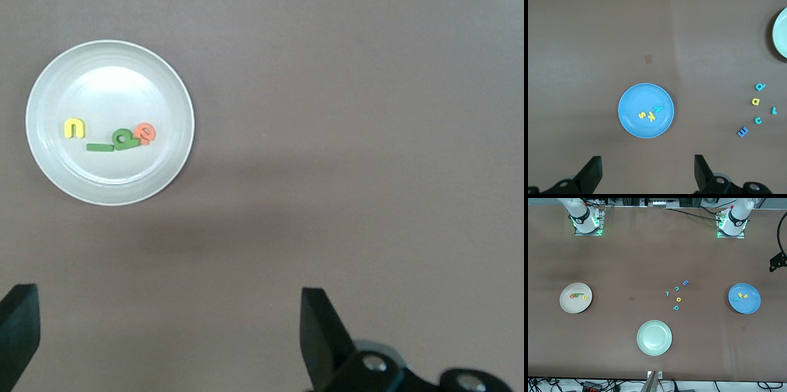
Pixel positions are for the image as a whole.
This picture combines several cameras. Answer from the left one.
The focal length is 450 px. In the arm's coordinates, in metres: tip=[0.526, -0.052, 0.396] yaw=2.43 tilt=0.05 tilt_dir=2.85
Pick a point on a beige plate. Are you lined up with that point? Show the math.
Beige plate: pixel (107, 86)
Spot straight below the gripper: (178, 153)
Offset right in the image ~ -0.085 m
Offset up in the image ~ 0.083 m
Image right, in the arm's axes = (cos(yaw), sin(yaw)) = (cos(2.43), sin(2.43)) = (-0.757, 0.653)
Image up, in the arm's axes = (-sin(yaw), cos(yaw)) = (-0.653, -0.757)
Move = offset right * image right + offset up * image up = -0.085 * (-0.757, 0.653) + 0.083 * (-0.653, -0.757) = (0.010, -0.118) m
Goal = tip + move = (0.526, -0.052) + (0.010, -0.118) = (0.536, -0.170) m
Length of the move = sqrt(0.010**2 + (-0.118)**2) = 0.118 m
Lined up (within 0.02 m)? 0.118 >= 0.02, so no
